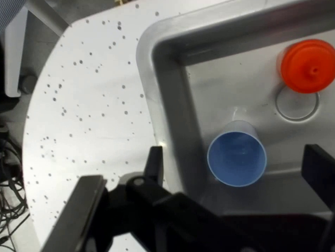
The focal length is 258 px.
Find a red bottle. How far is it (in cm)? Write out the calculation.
Pixel: (309, 67)
Edge pixels: (309, 39), (309, 93)
Size in pixels = 93 - 39 = 54 px
Actual size ≈ 3.4 cm
Depth = focal length × actual size / size in pixels = 258 × 3.4 / 54 = 16.2 cm
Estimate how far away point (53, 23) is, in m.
0.65
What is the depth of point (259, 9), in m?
0.19
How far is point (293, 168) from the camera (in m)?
0.27
